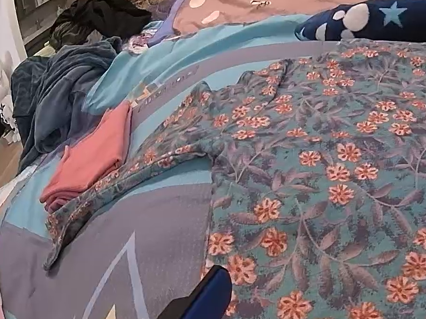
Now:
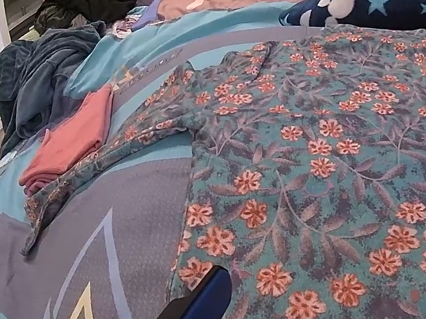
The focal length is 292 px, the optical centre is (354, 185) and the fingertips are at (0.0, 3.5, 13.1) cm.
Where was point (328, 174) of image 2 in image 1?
[346, 201]
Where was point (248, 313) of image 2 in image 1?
out of view
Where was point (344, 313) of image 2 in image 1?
out of view
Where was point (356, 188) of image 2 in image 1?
[374, 214]
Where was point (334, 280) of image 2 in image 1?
[352, 308]
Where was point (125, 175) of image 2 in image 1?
[146, 199]
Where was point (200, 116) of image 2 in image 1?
[218, 141]
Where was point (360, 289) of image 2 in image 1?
[377, 317]
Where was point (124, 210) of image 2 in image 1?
[147, 235]
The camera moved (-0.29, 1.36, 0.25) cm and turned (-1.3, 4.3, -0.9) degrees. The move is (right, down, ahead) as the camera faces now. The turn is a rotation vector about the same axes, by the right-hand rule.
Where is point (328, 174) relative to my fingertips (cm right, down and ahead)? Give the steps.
Same point in image 1: (346, 201)
Lens distortion: small
Without the rotation = (346, 201) rotated by (1.3, -4.3, 0.9) degrees = (324, 194)
Disparity in y = 194 − 174 = 20 px
Pixels from centre = 194 − 185 = 9 px
Depth = (focal length × move down − pixels from centre × move ahead) ÷ disparity = (292 × 1.36 − 9 × 0.25) ÷ 20 = (397.12 − 2.25) ÷ 20 = 394.87 ÷ 20 = 19.7 cm
Right of the camera = (x − centre x) × depth ÷ focal length = (328 − 354) × 19.7 ÷ 292 = -1.8 cm
Down from the camera = (y − centre y) × depth ÷ focal length = (174 − 185) × 19.7 ÷ 292 = -0.7 cm
From the fingertips = (right, down, depth) − fingertips = (-1.8, -0.7, 19.7) − (0.0, 3.5, 13.1) = (-1.8, -4.2, 6.6) cm
Would closing now pinch that exact spot? no
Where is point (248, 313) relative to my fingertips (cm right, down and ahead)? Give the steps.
Same point in image 1: out of view, so can't triangulate
Depth ≈ 12.9 cm
Right of the camera ≈ -5.3 cm
Down from the camera ≈ 6.4 cm
From the fingertips = (right, down, depth) − fingertips = (-5.3, 6.4, 12.9) − (0.0, 3.5, 13.1) = (-5.3, 2.9, -0.2) cm
Would closing now pinch that exact spot? no
